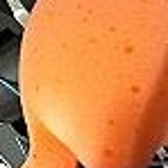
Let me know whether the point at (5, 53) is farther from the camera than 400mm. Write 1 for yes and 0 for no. 0
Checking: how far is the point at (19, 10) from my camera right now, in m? 0.181m
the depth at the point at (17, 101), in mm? 249mm
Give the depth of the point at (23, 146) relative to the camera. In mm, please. 370mm
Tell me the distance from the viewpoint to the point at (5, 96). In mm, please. 243mm
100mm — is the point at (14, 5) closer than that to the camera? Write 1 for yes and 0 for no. 0
